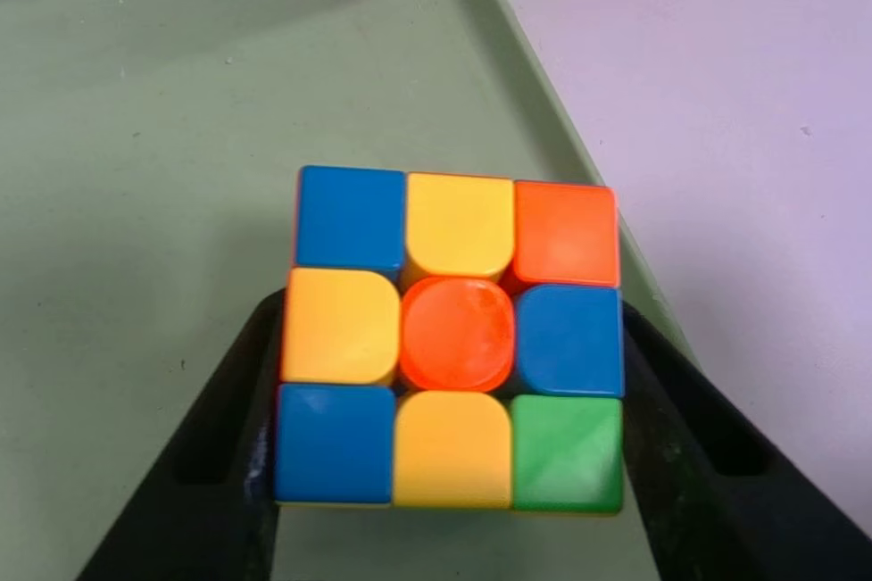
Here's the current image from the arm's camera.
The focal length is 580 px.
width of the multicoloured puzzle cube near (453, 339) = 6 centimetres
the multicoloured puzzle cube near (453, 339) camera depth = 10 centimetres
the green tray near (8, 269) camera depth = 14 centimetres
